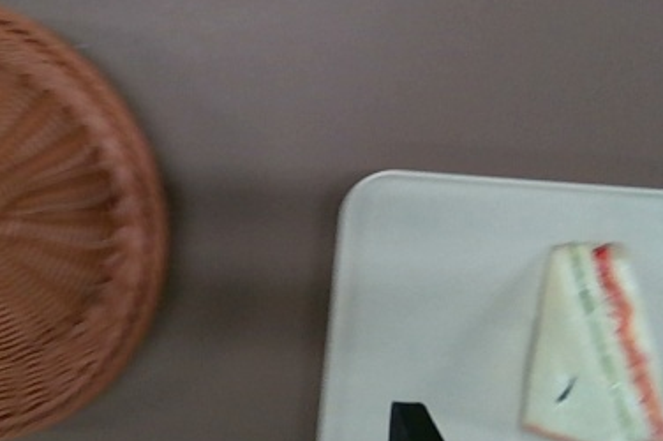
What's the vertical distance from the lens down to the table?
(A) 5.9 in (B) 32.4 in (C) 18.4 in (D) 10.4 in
C
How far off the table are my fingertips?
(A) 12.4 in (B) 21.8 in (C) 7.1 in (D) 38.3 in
A
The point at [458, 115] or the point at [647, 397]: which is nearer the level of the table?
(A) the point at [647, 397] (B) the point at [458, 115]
B
